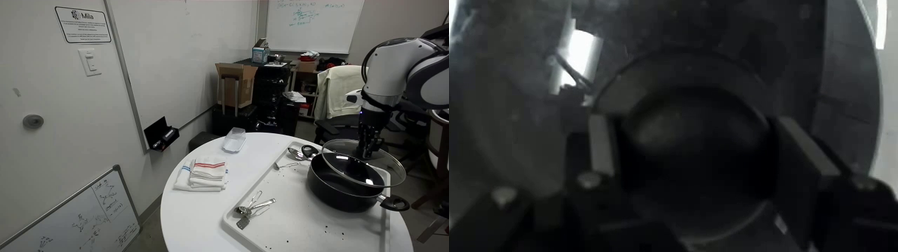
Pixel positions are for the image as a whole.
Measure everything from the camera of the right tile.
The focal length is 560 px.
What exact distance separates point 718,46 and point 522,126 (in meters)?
0.08

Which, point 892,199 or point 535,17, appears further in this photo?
point 535,17

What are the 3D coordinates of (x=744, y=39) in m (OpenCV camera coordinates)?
(0.025, -0.031, 0.206)

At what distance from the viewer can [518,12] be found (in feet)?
0.64

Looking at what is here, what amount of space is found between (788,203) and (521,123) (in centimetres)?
10.2

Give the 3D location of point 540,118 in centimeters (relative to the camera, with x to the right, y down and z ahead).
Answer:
(-5.0, -0.3, 20.5)

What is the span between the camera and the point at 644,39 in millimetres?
202

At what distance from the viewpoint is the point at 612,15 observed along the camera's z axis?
199 millimetres

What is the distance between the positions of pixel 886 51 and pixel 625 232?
0.34 metres

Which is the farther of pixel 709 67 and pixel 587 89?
pixel 587 89

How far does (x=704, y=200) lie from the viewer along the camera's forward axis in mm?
158

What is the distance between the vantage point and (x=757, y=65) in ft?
0.69

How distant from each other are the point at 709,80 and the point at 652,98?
0.72 inches

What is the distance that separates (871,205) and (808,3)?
0.324ft

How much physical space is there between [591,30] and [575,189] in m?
0.09

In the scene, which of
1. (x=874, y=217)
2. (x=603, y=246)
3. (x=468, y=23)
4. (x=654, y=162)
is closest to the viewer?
(x=603, y=246)

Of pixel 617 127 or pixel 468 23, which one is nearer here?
pixel 617 127

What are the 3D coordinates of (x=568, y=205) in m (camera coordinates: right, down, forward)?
(-0.023, 0.018, 0.122)

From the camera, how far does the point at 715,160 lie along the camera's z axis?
155mm

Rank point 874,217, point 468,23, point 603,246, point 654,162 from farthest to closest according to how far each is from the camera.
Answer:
point 468,23
point 654,162
point 874,217
point 603,246

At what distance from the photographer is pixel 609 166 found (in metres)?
0.13

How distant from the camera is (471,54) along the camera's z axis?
0.649 ft

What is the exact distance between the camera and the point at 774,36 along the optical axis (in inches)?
8.15
